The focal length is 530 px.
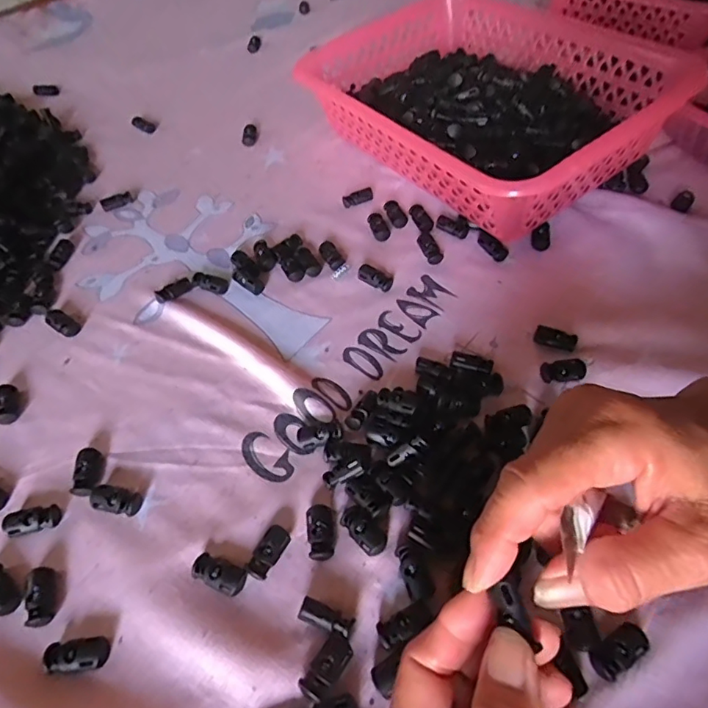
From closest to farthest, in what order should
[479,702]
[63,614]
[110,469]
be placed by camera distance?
[479,702], [63,614], [110,469]

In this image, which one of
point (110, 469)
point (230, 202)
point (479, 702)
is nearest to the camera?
point (479, 702)

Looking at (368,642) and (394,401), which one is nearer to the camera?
(368,642)

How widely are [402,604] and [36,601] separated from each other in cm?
18.7

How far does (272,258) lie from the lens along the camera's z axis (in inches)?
16.79

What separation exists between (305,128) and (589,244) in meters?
0.296

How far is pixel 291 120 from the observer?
0.547 meters

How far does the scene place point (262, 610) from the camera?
27.3cm

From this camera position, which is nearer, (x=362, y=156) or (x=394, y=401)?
(x=394, y=401)

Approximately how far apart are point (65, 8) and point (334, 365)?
0.754m

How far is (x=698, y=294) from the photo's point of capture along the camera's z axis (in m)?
0.377

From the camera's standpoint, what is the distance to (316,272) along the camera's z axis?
41.8cm

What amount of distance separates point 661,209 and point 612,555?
0.332 m

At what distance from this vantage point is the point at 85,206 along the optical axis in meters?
0.482

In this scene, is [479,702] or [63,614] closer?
[479,702]

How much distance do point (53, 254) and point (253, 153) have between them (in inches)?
8.25

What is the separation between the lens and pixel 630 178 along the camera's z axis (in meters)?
0.452

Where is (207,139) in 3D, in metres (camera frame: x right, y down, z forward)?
(-0.152, -0.224, 0.552)

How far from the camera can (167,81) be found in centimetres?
63.5

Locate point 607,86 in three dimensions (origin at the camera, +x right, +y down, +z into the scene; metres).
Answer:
(0.215, -0.228, 0.442)

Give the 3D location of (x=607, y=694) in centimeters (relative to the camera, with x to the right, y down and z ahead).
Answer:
(11.5, 15.4, 24.0)

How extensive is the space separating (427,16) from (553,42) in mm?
143

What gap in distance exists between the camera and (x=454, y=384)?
0.338m
